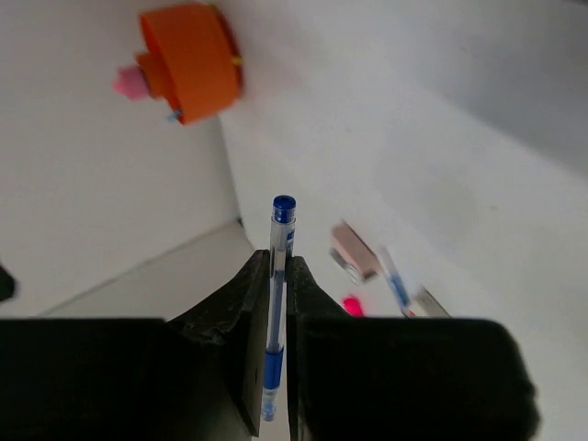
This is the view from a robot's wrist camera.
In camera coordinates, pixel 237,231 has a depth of 40 inches.
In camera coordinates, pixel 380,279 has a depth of 14 inches.
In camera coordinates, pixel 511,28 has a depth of 6 inches.
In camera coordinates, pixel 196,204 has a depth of 35 inches.
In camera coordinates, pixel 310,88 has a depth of 13 inches.
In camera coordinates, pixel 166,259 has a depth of 37 inches.
